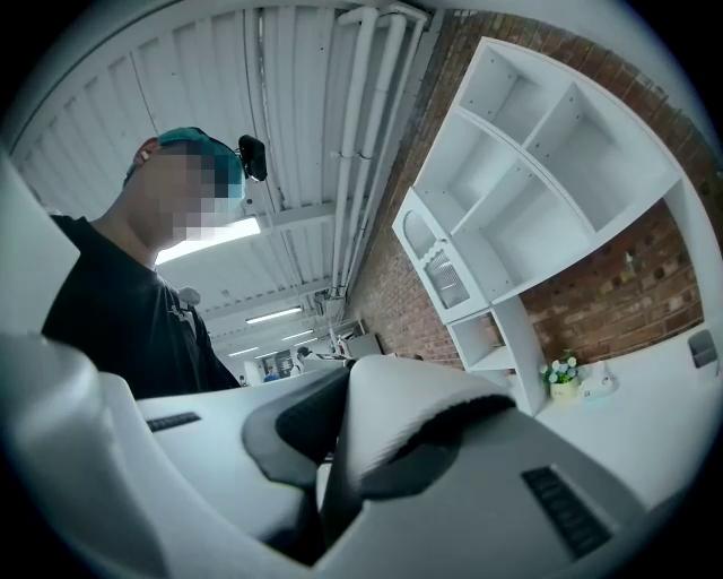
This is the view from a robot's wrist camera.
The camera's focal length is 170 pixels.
Which is farther away in this picture, pixel (408, 292) or pixel (465, 204)?
Pixel (408, 292)
Which is farther away in this picture, pixel (346, 260) or pixel (410, 219)?
Pixel (346, 260)
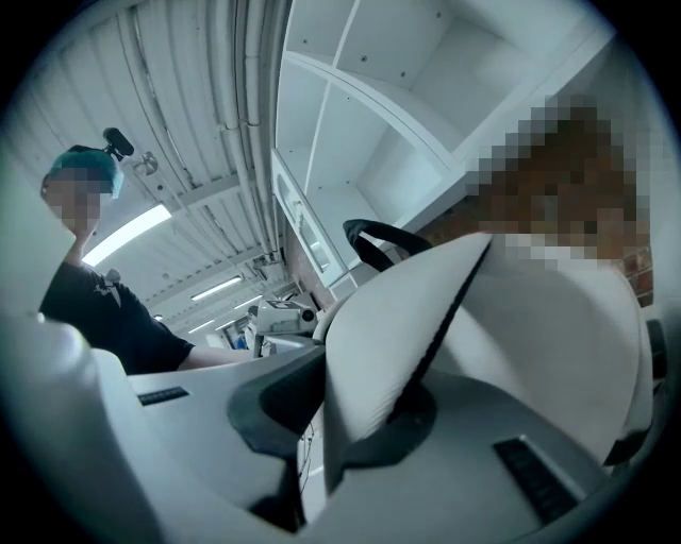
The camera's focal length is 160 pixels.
Which is farther away in this picture, pixel (228, 186) or pixel (312, 230)?
Pixel (228, 186)
Which is farther away in this picture, pixel (306, 278) or pixel (244, 137)?
Pixel (306, 278)
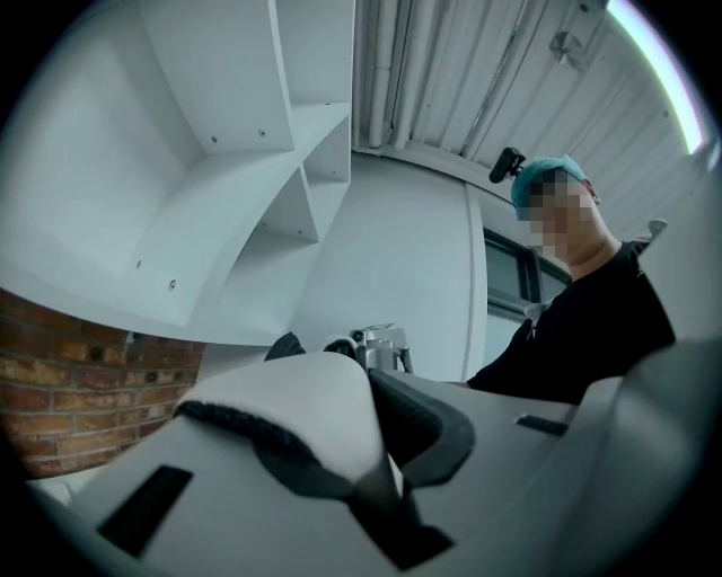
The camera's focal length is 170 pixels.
Which is farther away in this picture, pixel (512, 243) or pixel (370, 263)?
Pixel (512, 243)
Which is farther away in this picture, pixel (261, 144) or pixel (413, 191)?
Pixel (413, 191)
